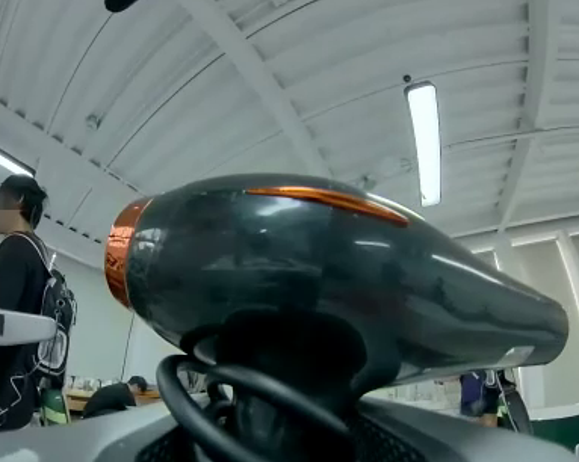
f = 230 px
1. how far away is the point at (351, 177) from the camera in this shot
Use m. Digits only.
2.25
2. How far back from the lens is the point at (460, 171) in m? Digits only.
2.04
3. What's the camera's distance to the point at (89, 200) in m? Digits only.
2.35
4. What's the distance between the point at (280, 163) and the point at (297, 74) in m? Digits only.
0.81
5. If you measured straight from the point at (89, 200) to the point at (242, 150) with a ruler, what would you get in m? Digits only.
2.11
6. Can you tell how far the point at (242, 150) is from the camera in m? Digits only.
2.01
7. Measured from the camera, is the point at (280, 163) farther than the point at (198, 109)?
Yes.
